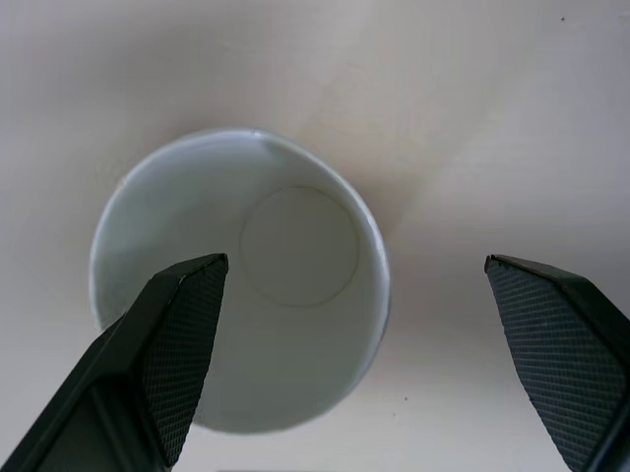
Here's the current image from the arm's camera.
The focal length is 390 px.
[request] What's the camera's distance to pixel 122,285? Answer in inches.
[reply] Approx. 3.7 inches.
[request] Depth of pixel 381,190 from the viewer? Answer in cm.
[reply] Approx. 16.6 centimetres.
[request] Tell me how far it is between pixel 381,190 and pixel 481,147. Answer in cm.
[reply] Approx. 4.4 centimetres.
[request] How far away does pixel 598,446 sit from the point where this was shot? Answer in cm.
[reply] Approx. 6.4 centimetres.
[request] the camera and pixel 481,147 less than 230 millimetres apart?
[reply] Yes.
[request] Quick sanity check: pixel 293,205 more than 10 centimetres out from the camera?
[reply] Yes.
